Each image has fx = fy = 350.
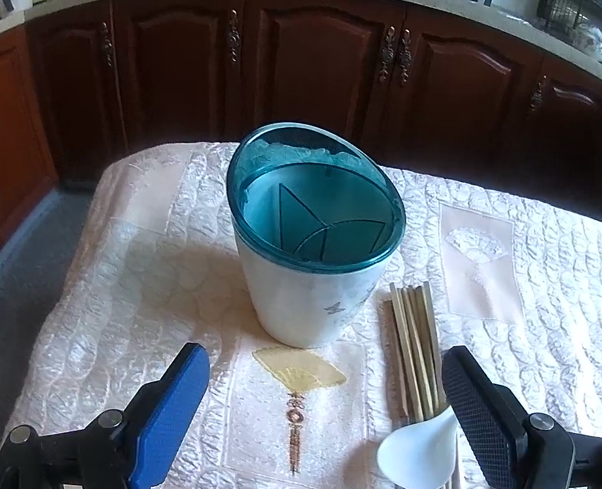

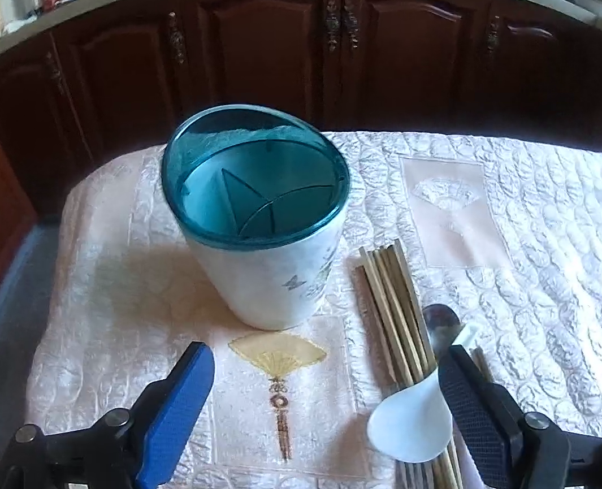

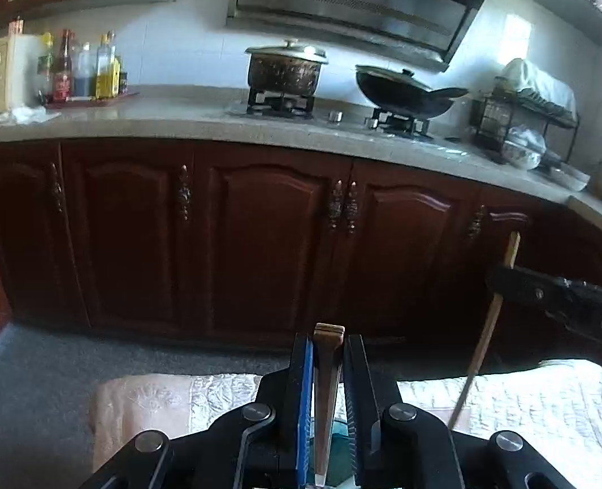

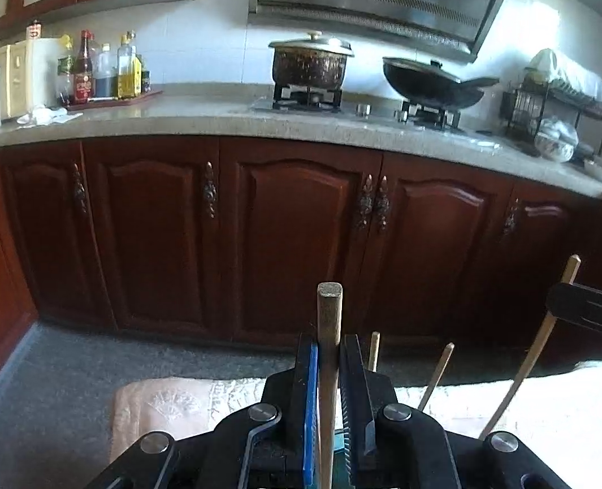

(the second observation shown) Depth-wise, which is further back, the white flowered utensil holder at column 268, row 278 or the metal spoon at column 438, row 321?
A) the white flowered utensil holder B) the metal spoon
B)
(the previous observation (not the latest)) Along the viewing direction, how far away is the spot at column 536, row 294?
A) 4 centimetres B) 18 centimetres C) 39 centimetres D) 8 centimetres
B)
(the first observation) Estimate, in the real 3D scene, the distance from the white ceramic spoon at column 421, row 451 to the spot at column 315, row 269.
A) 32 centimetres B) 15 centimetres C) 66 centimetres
B)
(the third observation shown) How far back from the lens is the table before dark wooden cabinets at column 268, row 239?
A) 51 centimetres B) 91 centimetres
B)
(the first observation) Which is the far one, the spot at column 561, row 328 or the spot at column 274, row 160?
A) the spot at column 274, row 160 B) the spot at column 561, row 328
B)
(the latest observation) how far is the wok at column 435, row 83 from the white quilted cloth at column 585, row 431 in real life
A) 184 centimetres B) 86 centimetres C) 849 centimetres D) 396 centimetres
B)
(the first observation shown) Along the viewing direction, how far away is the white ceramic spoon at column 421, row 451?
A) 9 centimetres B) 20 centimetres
B)
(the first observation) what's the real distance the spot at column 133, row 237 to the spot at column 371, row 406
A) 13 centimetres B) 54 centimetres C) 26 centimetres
C)
